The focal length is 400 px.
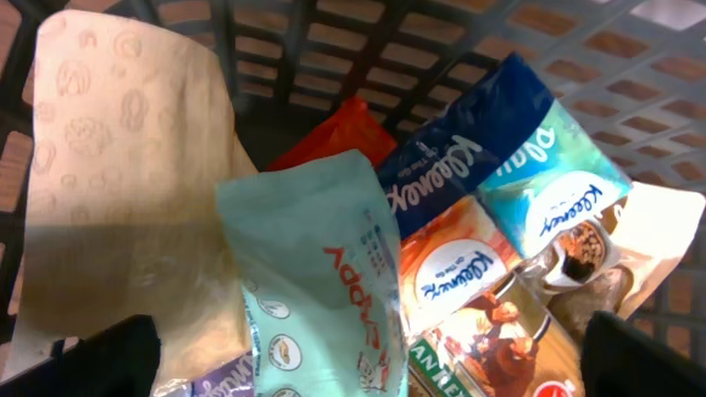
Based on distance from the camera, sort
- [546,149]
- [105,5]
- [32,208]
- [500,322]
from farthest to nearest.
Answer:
[500,322], [546,149], [105,5], [32,208]

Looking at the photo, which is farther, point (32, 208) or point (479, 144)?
point (479, 144)

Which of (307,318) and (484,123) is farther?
(484,123)

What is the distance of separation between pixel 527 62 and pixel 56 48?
0.178 meters

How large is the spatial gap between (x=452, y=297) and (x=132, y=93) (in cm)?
13.2

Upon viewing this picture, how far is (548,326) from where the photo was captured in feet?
0.681

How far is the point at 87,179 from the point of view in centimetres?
8.3

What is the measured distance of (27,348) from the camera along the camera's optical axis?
0.291 ft

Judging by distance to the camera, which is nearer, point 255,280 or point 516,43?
point 255,280

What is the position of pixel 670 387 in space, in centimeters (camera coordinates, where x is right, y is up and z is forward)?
(5.4, -3.2, 6.8)

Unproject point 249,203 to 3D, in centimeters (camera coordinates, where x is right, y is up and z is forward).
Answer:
(-2.8, -0.2, 10.8)

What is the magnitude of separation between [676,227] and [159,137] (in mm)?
320

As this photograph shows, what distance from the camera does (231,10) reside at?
16.2 centimetres

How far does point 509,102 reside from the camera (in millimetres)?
161

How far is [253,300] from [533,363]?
16.1 centimetres

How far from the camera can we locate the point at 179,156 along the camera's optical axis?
0.313 ft

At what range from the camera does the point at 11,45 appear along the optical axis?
10.7 centimetres

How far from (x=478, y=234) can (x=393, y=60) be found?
0.093m

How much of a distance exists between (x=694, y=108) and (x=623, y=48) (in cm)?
7.4

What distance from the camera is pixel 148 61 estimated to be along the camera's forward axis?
0.088 m

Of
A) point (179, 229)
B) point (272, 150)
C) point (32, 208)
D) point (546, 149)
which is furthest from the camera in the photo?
point (272, 150)

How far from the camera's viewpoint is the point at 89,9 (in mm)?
129

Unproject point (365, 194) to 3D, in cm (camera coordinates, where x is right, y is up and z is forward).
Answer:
(0.4, 0.1, 12.5)
